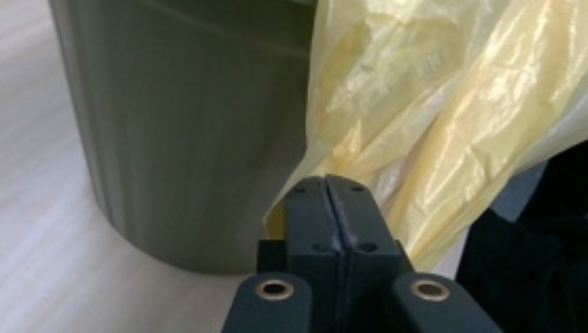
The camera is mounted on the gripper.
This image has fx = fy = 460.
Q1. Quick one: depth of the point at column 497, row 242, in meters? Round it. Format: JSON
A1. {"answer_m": 0.47}

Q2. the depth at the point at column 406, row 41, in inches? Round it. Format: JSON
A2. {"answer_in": 5}

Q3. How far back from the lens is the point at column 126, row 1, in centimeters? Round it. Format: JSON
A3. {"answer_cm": 14}

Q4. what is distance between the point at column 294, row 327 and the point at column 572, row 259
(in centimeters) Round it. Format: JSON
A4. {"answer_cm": 50}

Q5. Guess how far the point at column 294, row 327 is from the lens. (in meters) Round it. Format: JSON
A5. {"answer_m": 0.06}

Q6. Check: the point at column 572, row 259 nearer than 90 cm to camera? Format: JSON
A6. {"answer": true}

